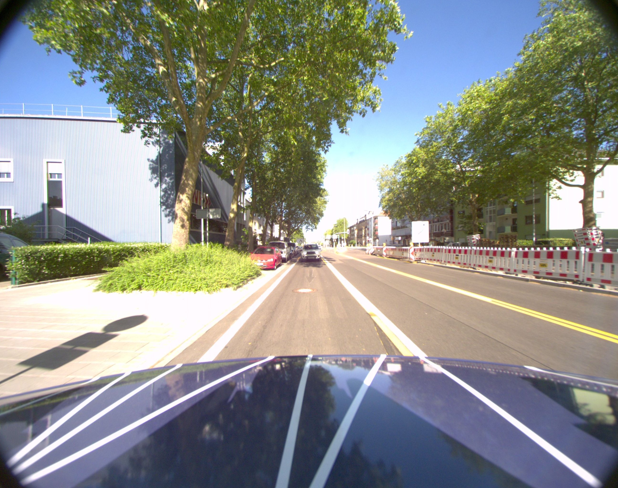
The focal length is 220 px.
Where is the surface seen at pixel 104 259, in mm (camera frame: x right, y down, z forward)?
(-9086, 695, 9719)

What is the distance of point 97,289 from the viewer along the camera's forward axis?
737cm

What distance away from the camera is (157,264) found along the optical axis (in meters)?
7.05

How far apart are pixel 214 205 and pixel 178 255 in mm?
21726

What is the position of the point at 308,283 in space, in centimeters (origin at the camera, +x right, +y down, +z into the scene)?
(-4, 172, 926)

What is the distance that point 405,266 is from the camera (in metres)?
14.7

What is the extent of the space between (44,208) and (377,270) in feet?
90.4

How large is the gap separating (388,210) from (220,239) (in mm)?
40041

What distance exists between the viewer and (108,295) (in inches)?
254

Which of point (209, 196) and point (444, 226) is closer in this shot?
point (209, 196)

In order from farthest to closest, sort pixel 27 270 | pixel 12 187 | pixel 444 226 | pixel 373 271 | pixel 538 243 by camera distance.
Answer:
1. pixel 444 226
2. pixel 538 243
3. pixel 12 187
4. pixel 373 271
5. pixel 27 270

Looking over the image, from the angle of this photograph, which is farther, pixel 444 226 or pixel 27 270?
pixel 444 226

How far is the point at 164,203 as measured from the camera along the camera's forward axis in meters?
19.4

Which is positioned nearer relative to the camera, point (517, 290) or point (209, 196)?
point (517, 290)

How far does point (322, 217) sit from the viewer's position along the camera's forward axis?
5582 centimetres

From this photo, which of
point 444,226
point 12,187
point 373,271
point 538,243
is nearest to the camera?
point 373,271

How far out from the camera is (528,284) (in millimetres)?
7470

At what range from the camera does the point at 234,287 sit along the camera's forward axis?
745 centimetres

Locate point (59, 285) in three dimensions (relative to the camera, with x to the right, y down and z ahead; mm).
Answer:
(-8999, 1500, 7881)

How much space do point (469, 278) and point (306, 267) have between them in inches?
384

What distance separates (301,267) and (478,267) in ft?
34.0

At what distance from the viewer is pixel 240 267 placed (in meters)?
8.89

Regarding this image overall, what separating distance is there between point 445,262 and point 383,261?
5899 mm
